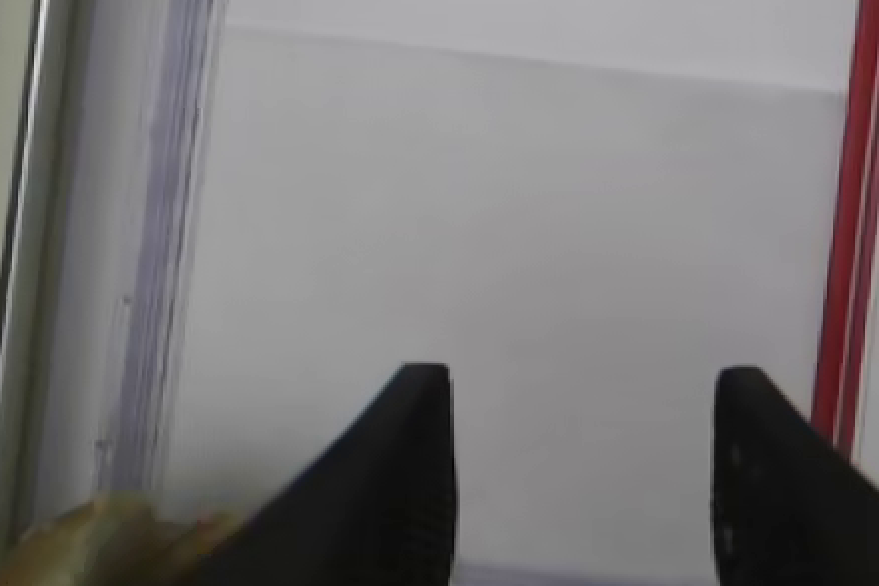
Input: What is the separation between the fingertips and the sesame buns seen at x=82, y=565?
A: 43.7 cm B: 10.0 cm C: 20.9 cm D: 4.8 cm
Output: B
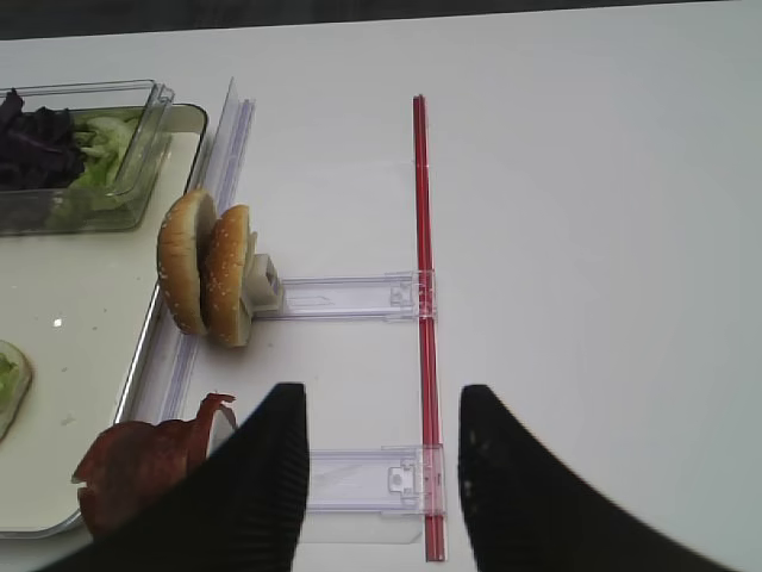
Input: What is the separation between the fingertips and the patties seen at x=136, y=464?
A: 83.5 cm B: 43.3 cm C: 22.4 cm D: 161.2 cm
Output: C
